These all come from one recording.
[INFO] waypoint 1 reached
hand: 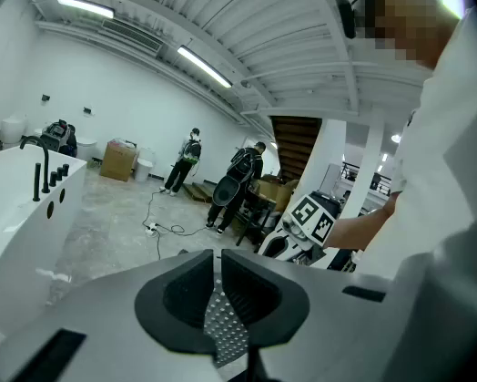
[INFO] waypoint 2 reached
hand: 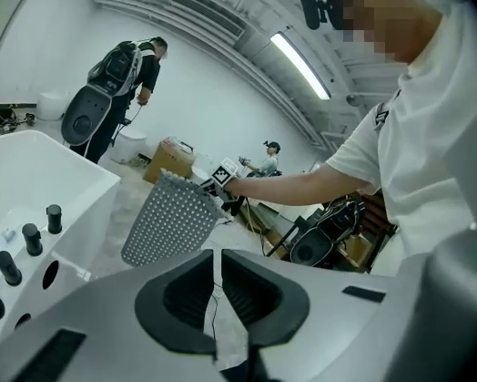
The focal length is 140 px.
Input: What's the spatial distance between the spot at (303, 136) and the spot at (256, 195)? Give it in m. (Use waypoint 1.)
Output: 1.96 m
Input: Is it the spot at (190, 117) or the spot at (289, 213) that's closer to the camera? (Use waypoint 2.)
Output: the spot at (190, 117)
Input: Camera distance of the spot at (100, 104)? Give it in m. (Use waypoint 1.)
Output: 1.69 m
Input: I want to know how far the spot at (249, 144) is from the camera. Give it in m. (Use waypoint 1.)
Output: 4.73 m
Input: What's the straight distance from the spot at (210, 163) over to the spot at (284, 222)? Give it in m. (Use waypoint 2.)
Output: 2.83 m
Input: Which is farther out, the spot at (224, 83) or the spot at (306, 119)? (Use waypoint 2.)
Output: the spot at (306, 119)
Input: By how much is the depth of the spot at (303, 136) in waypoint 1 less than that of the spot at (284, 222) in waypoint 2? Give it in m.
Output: 1.06 m
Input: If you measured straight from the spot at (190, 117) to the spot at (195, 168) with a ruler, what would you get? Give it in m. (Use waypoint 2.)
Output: 0.96 m
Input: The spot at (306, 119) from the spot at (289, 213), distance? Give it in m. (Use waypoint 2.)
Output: 2.71 m
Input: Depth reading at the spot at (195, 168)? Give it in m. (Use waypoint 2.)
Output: 2.46 m
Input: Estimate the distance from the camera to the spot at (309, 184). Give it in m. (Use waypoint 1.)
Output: 2.36 m
